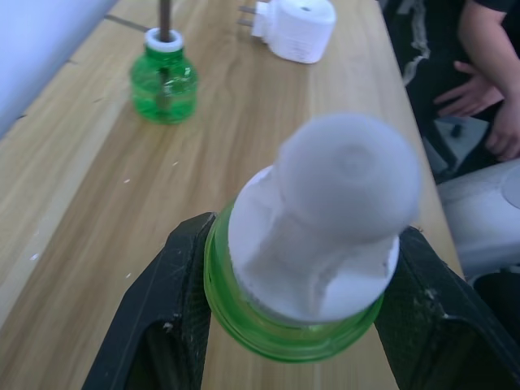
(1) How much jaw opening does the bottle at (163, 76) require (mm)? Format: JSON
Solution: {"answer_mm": 42}
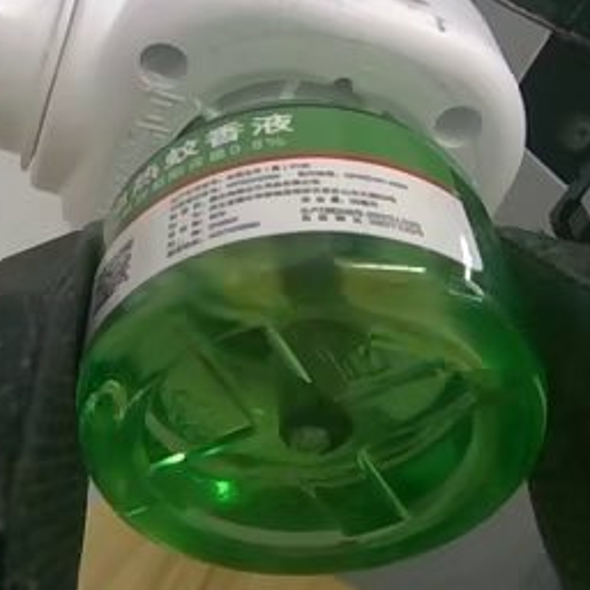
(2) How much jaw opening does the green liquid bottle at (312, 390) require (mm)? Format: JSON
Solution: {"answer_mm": 35}
